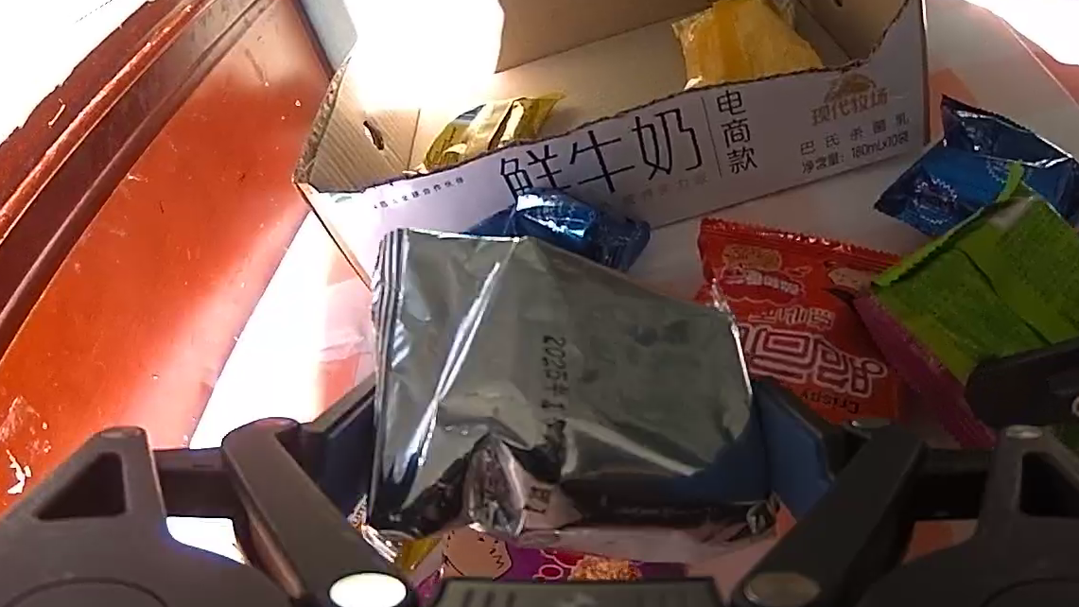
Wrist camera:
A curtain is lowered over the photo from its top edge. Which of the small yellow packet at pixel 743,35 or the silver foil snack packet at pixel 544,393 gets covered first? The small yellow packet.
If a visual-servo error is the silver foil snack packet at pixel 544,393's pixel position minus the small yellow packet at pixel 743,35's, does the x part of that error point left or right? Left.
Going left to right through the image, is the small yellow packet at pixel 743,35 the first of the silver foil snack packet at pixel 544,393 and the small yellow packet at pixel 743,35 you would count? No.
